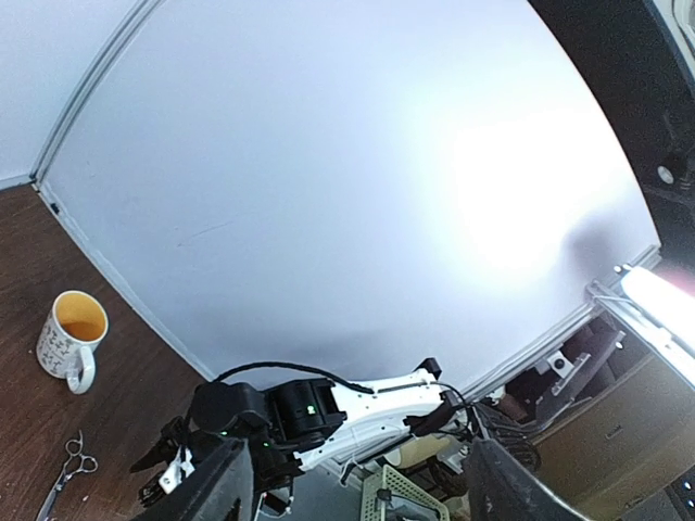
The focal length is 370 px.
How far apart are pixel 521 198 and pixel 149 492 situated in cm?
71.6

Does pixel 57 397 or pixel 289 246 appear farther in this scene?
pixel 289 246

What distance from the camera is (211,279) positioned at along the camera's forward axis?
697 millimetres

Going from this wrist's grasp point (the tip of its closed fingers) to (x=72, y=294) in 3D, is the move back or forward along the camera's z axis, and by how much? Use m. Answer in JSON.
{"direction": "forward", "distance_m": 0.323}

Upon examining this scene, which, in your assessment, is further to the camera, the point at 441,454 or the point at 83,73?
the point at 441,454

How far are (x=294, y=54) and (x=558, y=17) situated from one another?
0.803 meters

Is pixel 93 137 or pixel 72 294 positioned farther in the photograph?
pixel 93 137

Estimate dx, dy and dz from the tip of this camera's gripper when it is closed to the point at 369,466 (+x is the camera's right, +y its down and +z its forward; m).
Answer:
(0.032, 0.446, 0.754)

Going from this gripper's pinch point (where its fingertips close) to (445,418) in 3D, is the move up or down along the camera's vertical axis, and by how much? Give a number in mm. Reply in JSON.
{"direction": "down", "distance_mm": 171}

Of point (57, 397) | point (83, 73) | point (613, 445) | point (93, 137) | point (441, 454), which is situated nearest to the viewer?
point (57, 397)

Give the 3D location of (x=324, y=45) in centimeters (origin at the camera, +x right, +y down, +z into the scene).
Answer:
(-5.5, -38.0, 53.4)

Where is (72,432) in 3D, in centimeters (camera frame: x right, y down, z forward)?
(-41.2, 23.4, 38.4)

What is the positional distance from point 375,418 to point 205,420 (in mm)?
225

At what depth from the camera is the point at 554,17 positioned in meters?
0.776

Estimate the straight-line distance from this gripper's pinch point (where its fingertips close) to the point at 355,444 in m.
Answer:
0.508

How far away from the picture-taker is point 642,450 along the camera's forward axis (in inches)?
58.94

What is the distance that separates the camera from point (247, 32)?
20.63 inches

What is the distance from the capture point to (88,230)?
664 millimetres

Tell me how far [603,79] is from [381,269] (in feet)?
2.786

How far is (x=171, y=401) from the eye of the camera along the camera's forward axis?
0.583 m

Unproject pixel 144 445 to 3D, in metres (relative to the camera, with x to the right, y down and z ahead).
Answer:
(-0.341, 0.280, 0.476)

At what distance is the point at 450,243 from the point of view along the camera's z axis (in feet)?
2.155

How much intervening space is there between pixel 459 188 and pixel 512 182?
100mm

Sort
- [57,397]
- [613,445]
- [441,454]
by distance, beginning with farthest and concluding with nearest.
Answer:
[613,445], [441,454], [57,397]

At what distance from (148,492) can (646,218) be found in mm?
972

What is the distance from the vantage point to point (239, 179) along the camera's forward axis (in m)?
0.623

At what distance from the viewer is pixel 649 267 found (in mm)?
636
